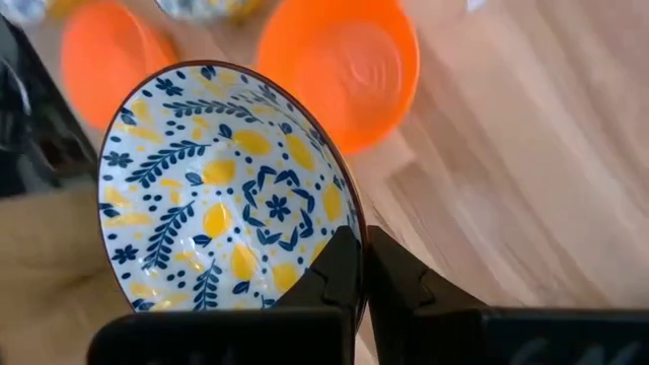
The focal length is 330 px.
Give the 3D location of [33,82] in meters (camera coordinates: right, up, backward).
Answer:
(-0.376, 0.127, -0.408)

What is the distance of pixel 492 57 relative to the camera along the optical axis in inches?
8.88

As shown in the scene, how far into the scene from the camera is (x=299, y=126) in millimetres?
122

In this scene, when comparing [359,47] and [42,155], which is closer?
[359,47]

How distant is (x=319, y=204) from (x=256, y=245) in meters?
0.042

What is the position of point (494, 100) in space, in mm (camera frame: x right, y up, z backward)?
(114, 58, -229)

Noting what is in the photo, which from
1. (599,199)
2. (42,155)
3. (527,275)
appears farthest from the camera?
(42,155)

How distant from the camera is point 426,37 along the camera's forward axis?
0.239 meters

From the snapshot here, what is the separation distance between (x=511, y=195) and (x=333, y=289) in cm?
21.5

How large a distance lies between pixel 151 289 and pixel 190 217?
0.035 metres

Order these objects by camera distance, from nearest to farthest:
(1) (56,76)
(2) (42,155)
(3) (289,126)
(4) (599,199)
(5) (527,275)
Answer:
1. (3) (289,126)
2. (4) (599,199)
3. (5) (527,275)
4. (2) (42,155)
5. (1) (56,76)

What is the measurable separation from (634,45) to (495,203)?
0.409 feet

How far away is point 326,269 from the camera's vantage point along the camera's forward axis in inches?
2.86

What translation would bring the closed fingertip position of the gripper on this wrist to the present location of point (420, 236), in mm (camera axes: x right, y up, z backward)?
(60, -25, -156)

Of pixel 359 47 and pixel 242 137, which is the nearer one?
pixel 242 137

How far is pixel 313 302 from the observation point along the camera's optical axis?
59 millimetres

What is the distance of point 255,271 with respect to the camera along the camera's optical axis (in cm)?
15.4

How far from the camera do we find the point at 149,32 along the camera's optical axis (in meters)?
0.302

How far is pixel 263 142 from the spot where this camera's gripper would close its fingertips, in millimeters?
61

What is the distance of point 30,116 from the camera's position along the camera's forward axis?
387 mm

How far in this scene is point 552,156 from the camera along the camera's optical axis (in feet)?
0.729

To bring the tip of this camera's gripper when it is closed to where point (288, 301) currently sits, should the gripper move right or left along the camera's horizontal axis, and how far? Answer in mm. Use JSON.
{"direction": "left", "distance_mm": 19}

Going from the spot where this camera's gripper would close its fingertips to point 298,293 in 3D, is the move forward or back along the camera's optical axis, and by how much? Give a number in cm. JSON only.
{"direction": "back", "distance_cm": 4.7}

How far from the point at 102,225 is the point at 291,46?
18.4 cm

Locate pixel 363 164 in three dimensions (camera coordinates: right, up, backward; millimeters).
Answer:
(26, 15, -273)

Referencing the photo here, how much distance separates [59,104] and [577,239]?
21.95 inches

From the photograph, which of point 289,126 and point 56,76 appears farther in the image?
point 56,76
